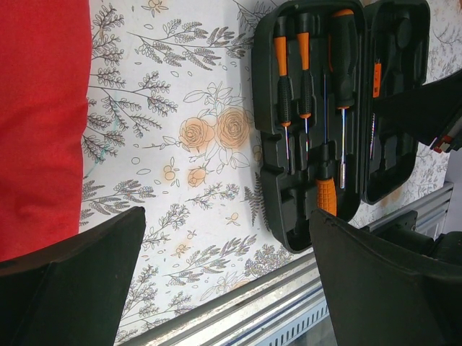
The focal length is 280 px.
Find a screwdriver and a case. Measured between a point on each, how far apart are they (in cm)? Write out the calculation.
Screwdriver: at (284, 91), depth ≈ 25.4 cm
Case: at (392, 27), depth ≈ 35.7 cm
Difference across the image ≈ 19.6 cm
Depth difference = 35.7 - 25.4 = 10.3 cm
Straight-line distance = √(difference across the image² + depth difference²) = √(19.6² + 10.3²) = 22.1 cm
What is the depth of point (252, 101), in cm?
26.9
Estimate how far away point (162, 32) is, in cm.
20.6
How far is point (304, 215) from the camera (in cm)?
32.4
